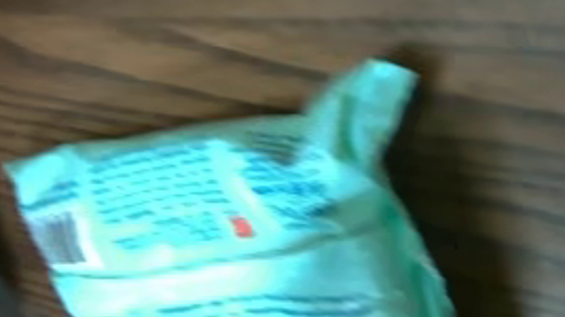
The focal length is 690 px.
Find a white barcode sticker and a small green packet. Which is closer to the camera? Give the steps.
White barcode sticker: pixel (60, 239), depth: about 17.0 cm
Small green packet: pixel (248, 280), depth: about 14.8 cm
Depths: 14.8 < 17.0
Closer: small green packet
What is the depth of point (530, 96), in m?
0.139
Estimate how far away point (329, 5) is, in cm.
15.0
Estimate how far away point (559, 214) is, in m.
0.144
